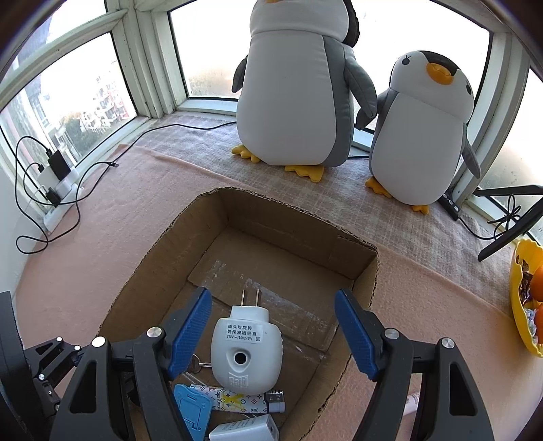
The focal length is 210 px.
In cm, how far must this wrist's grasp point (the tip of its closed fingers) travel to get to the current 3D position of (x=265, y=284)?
6.9

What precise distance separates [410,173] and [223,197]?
0.222 meters

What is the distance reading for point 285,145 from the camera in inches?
10.19

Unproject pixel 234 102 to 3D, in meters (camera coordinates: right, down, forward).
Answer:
(-0.088, -0.307, 0.408)

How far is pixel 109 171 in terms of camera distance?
34.2 cm

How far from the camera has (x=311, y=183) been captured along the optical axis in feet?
0.916

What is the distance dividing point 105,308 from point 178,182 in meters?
0.213

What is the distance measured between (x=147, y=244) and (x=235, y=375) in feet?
0.652

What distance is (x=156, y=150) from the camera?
1.178 ft

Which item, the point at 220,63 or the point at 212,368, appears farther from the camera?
the point at 220,63

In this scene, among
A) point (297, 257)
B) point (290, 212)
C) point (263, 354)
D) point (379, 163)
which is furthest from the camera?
point (379, 163)

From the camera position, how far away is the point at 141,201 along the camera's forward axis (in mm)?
279

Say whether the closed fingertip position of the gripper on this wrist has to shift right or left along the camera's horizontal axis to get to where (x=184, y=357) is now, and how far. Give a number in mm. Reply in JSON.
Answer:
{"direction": "left", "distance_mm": 37}

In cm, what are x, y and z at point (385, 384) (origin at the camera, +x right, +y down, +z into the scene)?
(3.5, 4.6, 4.5)

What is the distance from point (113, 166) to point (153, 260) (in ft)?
1.162

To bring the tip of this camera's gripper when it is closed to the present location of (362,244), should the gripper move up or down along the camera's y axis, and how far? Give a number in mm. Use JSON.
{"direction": "up", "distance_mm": 30}

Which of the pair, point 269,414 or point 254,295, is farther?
point 254,295

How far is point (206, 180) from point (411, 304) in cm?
31.0

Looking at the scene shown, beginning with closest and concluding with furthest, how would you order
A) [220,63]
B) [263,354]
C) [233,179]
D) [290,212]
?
[263,354]
[290,212]
[233,179]
[220,63]

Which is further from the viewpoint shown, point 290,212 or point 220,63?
point 220,63

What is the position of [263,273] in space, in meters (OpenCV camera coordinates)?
(-0.009, 0.037, 0.204)

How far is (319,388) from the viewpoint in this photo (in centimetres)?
11.6

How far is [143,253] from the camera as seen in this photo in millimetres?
228

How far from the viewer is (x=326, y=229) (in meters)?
0.166

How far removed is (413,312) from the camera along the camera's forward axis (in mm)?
174

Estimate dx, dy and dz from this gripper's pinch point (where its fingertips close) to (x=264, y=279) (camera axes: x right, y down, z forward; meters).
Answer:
(-0.009, 0.005, 0.071)

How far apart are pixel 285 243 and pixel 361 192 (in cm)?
14.1
